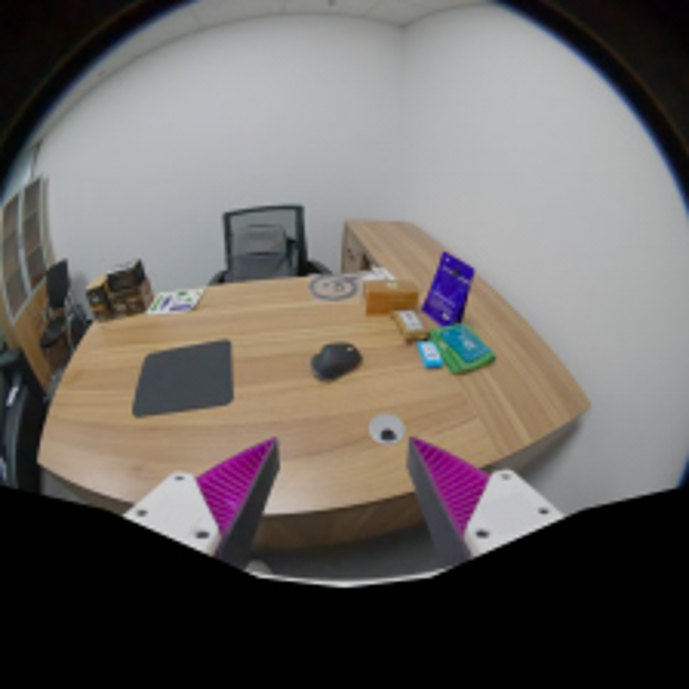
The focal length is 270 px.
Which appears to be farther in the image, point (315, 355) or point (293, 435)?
point (315, 355)

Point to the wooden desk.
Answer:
(278, 432)

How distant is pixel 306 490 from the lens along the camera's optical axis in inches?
15.13

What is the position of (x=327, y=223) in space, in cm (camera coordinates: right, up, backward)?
(-12.7, 88.7, -184.6)

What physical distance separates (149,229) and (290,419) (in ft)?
6.53

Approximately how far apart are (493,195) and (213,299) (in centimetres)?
115.9

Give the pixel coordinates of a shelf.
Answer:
(38,293)

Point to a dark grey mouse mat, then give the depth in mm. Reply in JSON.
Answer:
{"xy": [183, 376], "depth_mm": 539}

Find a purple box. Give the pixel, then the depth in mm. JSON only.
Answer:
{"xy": [453, 287], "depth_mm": 697}

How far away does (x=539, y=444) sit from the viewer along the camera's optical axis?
1.626 feet

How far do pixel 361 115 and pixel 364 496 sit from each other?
2060mm

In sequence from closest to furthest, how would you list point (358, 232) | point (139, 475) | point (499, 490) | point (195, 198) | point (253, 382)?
point (499, 490) < point (139, 475) < point (253, 382) < point (358, 232) < point (195, 198)

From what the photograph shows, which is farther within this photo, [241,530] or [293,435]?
[293,435]

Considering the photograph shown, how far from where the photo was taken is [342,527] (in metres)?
0.51

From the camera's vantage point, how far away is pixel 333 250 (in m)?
2.00

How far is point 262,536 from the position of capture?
0.52m

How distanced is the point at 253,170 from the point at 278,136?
0.29 m

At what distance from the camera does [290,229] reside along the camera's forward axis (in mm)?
1282

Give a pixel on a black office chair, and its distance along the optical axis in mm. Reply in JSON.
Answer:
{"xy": [266, 241], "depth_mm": 1174}

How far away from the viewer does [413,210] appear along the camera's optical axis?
5.329 feet

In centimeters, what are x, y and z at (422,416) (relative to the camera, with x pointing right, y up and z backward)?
(15.6, -14.7, -51.2)

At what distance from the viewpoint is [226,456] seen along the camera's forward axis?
41.3 centimetres
